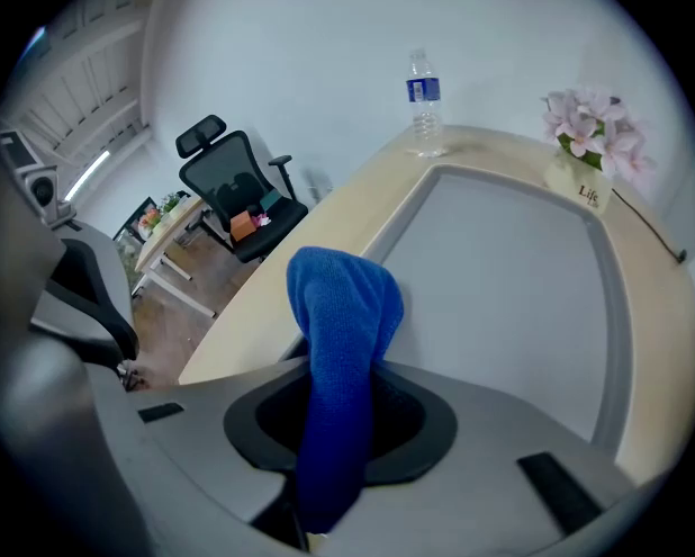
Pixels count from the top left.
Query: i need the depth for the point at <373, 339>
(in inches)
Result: 3.8 in
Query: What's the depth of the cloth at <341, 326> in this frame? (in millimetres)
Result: 90 mm
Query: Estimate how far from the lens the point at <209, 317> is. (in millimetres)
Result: 1256 mm
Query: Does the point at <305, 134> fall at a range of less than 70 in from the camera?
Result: yep
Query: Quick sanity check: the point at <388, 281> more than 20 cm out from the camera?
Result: nope
